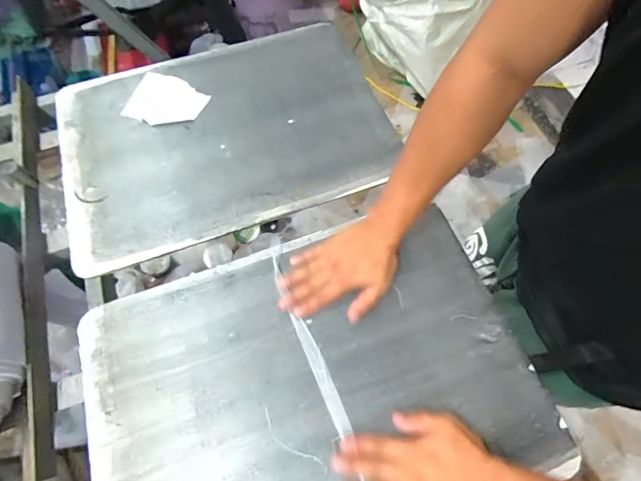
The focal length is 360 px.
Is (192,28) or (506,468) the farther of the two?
(192,28)

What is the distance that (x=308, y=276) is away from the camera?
1.688ft

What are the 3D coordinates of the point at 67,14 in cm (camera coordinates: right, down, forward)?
(-122.0, -109.1, 173.3)

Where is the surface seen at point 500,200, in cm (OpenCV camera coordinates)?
(75.4, -16.8, 150.1)

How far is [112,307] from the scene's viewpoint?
51.1cm

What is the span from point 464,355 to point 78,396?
1.736 feet

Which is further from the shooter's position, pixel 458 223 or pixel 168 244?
pixel 458 223

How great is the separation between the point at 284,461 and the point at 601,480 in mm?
1283

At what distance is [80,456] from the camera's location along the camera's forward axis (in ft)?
3.503

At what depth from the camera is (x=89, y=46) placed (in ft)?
5.529

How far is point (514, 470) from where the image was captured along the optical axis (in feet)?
1.217

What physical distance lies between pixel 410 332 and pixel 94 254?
478 millimetres

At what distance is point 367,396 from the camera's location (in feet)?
1.529

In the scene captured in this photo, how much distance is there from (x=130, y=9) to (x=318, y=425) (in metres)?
1.819

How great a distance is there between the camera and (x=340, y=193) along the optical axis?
58.9cm

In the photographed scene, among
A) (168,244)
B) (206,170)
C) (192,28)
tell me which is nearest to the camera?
(168,244)

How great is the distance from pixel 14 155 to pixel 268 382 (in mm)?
623

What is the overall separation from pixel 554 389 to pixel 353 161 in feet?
1.492

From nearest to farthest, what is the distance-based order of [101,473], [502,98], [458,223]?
[502,98], [101,473], [458,223]

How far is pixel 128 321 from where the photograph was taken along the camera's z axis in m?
0.502

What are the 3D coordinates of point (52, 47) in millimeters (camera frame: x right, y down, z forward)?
(-1192, -857, 1598)

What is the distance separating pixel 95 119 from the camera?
64.9 cm

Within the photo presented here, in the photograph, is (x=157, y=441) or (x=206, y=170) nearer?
(x=157, y=441)
